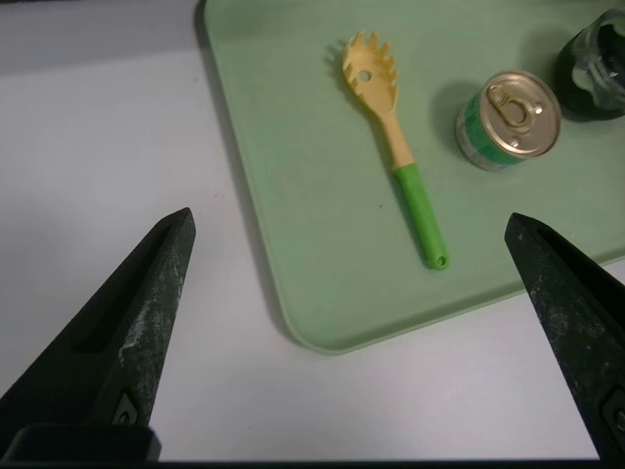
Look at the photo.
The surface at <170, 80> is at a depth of 28.1 centimetres.
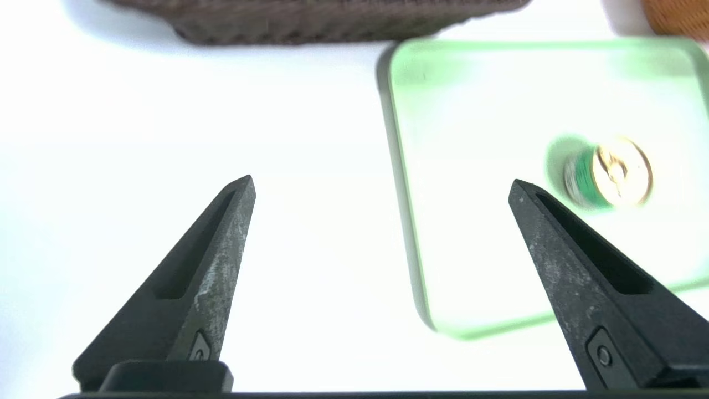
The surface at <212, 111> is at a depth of 28.5 centimetres.
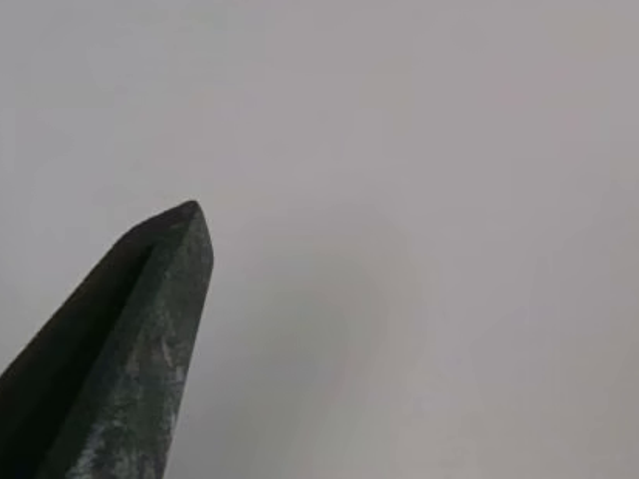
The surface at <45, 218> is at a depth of 26.3 centimetres.
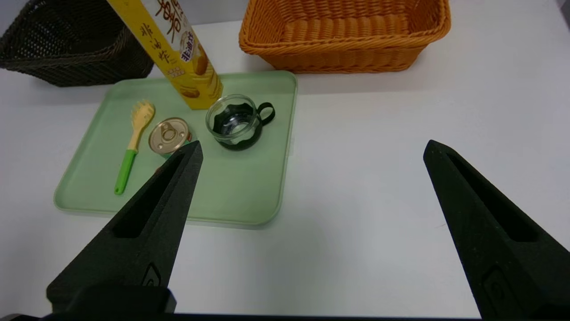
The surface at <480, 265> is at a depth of 8.0 centimetres.
